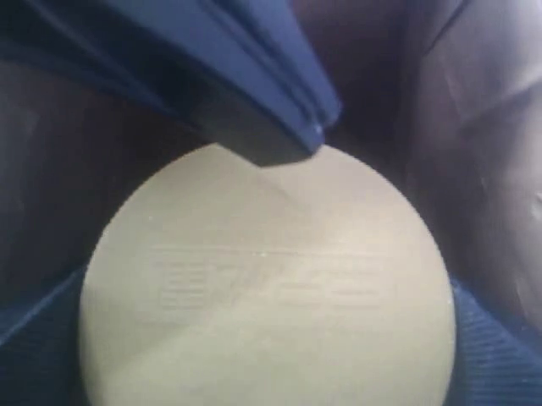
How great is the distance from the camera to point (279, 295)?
0.247 feet

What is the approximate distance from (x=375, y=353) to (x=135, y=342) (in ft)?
0.134

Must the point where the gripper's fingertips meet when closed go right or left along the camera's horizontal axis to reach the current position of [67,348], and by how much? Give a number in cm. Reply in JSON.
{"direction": "left", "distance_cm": 3.4}

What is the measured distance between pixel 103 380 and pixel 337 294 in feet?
0.139

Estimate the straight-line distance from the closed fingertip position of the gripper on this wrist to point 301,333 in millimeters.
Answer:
48

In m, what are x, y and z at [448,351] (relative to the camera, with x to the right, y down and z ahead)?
(0.032, 0.030, 0.077)

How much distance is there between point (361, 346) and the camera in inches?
2.84

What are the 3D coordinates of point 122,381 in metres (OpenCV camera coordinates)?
(-0.024, 0.033, 0.070)

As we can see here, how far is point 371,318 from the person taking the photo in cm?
7.4

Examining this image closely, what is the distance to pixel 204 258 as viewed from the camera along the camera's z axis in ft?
0.255

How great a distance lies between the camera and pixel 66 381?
0.067 m

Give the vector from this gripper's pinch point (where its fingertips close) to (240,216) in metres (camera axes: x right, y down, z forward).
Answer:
(-0.005, -0.026, -0.039)

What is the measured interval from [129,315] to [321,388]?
35 millimetres

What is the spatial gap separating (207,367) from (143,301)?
0.63 inches

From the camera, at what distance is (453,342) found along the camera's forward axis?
0.245 ft

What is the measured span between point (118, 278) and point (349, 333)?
4.2 centimetres

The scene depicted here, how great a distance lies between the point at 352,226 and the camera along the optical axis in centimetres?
8.1

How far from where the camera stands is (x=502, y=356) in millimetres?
66

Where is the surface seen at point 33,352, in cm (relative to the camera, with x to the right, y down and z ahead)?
(-3.6, 2.6, 6.4)

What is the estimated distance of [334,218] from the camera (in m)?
0.081
